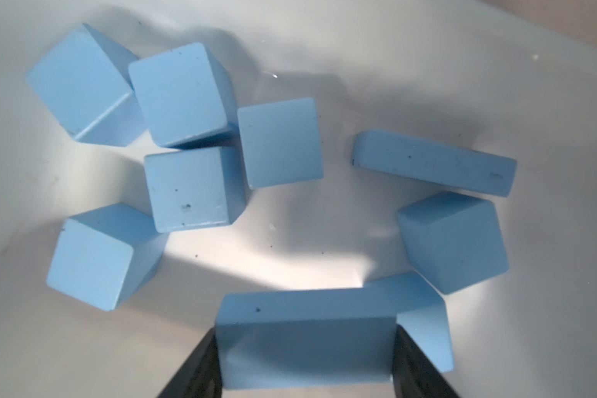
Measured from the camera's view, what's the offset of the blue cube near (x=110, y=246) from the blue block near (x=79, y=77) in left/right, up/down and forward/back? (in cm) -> 0.5 cm to the right; 6.0 cm down; 0.9 cm forward
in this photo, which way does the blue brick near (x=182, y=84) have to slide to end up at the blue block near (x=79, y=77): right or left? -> Left
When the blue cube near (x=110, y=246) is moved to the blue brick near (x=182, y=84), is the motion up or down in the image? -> Up
